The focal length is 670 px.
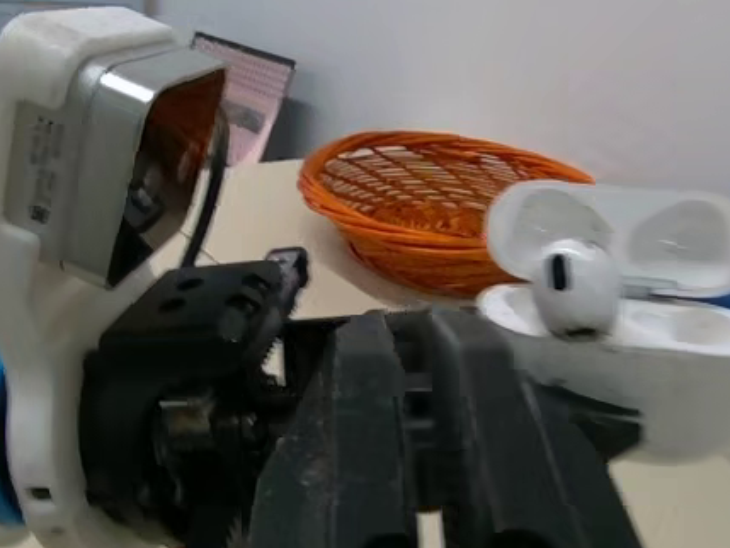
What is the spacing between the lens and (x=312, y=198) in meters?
0.582

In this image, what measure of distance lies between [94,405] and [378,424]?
8.7 centimetres

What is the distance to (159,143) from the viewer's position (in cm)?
12.0

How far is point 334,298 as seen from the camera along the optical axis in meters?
0.546

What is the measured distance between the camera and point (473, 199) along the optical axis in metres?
0.716

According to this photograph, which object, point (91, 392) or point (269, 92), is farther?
point (269, 92)

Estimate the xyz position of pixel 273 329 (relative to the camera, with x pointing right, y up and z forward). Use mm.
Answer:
(-21, -13, 151)

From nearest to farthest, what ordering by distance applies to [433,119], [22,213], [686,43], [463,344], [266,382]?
[463,344], [22,213], [266,382], [686,43], [433,119]

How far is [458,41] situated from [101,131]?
0.760 meters

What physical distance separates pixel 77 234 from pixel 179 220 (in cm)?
3.0

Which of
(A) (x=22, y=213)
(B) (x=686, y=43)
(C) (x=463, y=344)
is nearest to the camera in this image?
(C) (x=463, y=344)

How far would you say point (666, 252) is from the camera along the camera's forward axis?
0.462 feet

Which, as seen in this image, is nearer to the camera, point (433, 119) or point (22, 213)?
point (22, 213)

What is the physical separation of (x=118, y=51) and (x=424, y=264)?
1.413 ft

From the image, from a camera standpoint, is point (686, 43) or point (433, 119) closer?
point (686, 43)

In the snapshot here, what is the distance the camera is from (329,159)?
67.7 cm

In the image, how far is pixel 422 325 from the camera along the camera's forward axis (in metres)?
0.104

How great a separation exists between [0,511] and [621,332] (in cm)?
14.7

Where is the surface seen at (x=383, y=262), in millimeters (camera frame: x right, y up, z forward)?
(16, 10, 565)

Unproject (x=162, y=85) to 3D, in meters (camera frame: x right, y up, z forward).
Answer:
(-0.035, 0.033, 0.113)

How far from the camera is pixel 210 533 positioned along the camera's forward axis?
0.128 metres

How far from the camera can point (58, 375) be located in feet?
0.420
